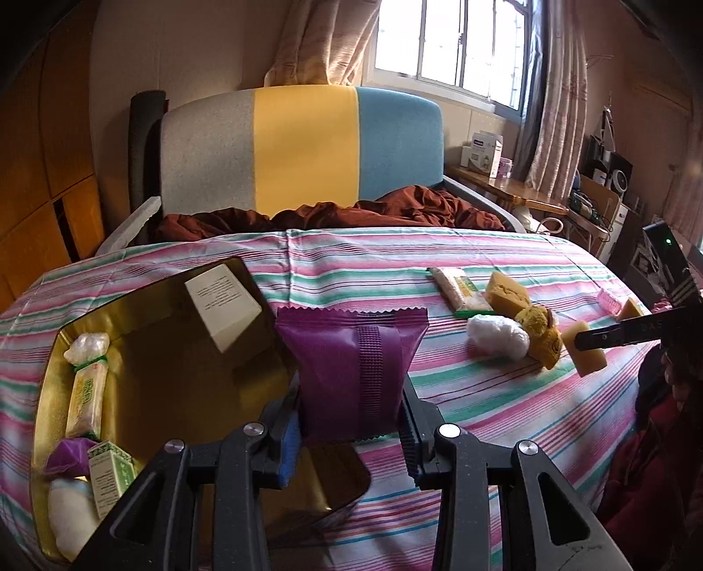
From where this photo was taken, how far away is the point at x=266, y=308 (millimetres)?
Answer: About 226 mm.
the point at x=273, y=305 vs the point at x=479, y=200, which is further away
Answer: The point at x=479, y=200.
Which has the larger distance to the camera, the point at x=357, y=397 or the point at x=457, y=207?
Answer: The point at x=457, y=207.
